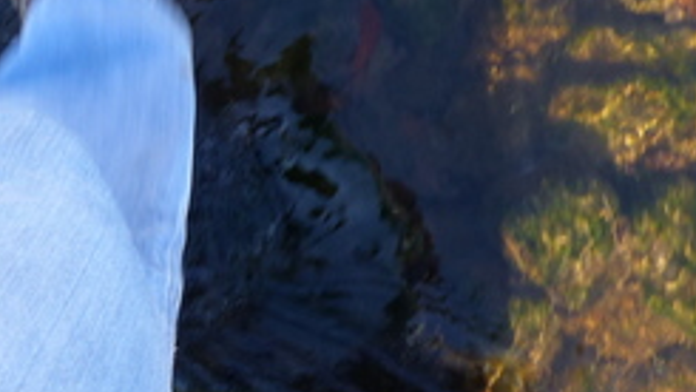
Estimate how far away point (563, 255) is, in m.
2.078
